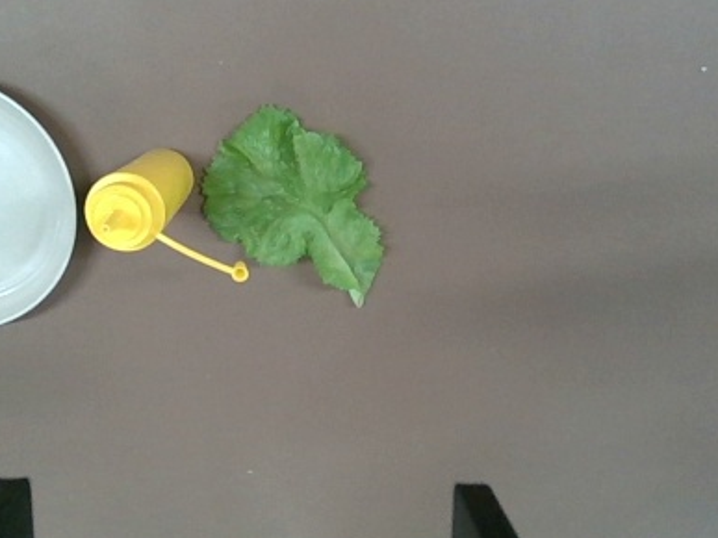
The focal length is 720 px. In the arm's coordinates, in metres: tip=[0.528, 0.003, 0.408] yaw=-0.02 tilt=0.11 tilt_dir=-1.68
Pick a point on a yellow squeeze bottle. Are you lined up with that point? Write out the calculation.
Yellow squeeze bottle: pixel (136, 199)
Going straight down, the gripper lands at: (280, 202)
Error right in the picture: about -0.080 m
Error up in the picture: about 0.026 m
Picture right, in the arm's axes = (cos(yaw), sin(yaw)) = (cos(-0.02), sin(-0.02)) = (1.000, -0.020)
Picture up, in the arm's axes = (-sin(yaw), cos(yaw)) = (0.020, 1.000)
Move = error right * picture right + error up * picture up = -0.080 * (1.000, -0.020) + 0.026 * (0.020, 1.000) = (-0.079, 0.028) m
Target = tip + move = (0.528, 0.003) + (-0.079, 0.028) = (0.449, 0.031) m
Length of the move = sqrt((-0.079)^2 + 0.028^2) = 0.084 m
Lined up (within 0.02 m)? 0.084 >= 0.02, so no
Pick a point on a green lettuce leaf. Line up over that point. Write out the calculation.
Green lettuce leaf: pixel (281, 184)
Going straight down, the gripper lands at: (280, 202)
Error right in the picture: about 0.001 m
Error up in the picture: about 0.014 m
Picture right, in the arm's axes = (cos(yaw), sin(yaw)) = (cos(-0.02), sin(-0.02)) = (1.000, -0.020)
Picture up, in the arm's axes = (-sin(yaw), cos(yaw)) = (0.020, 1.000)
Move = error right * picture right + error up * picture up = 0.001 * (1.000, -0.020) + 0.014 * (0.020, 1.000) = (0.001, 0.014) m
Target = tip + move = (0.528, 0.003) + (0.001, 0.014) = (0.529, 0.017) m
Length of the move = sqrt(0.001^2 + 0.014^2) = 0.014 m
Lined up before moving (within 0.02 m)? 0.014 < 0.02, so yes
